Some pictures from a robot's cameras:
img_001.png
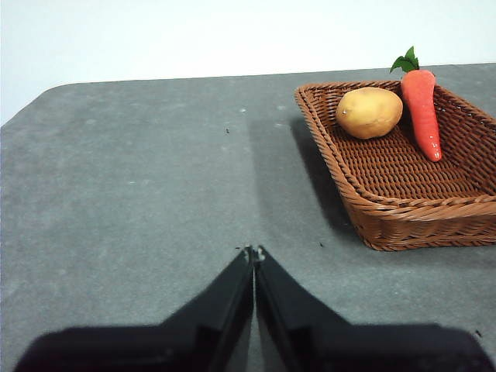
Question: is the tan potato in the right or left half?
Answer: right

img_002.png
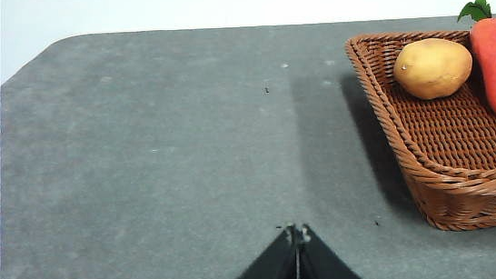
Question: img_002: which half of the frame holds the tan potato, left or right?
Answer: right

